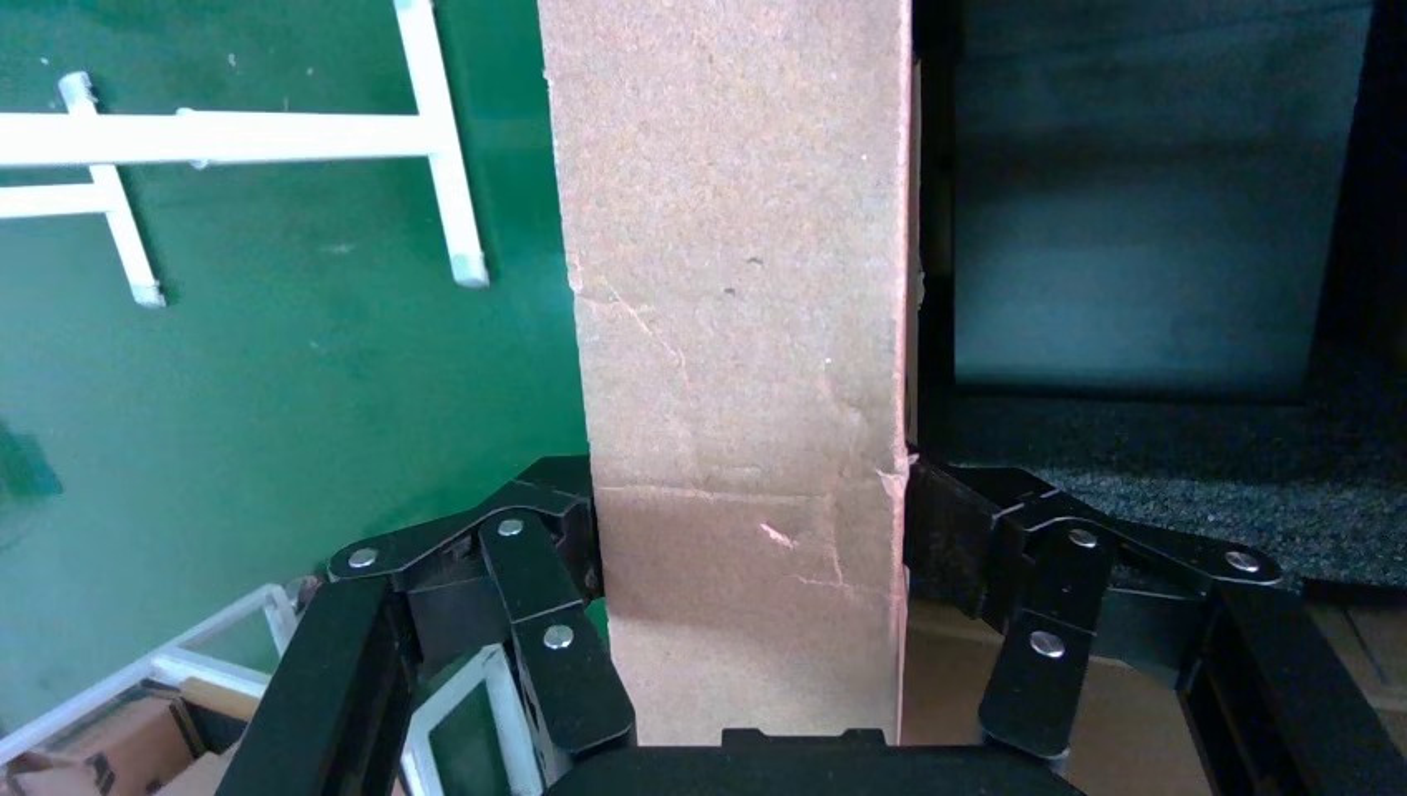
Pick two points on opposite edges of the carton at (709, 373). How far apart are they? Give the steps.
True size ≈ 5.6 cm
Opposite edges: (581, 373), (906, 373)
Size in pixels = 906 - 581 = 325 px
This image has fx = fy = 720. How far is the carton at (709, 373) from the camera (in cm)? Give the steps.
Depth = focal length × true size / size in pixels = 720 × 5.6 / 325 = 12.4 cm
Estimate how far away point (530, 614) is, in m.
0.097
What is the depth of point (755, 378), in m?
0.123
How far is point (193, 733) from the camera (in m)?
1.494
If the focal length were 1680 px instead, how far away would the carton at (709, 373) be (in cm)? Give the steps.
Depth = focal length × true size / size in pixels = 1680 × 5.6 / 325 = 28.9 cm
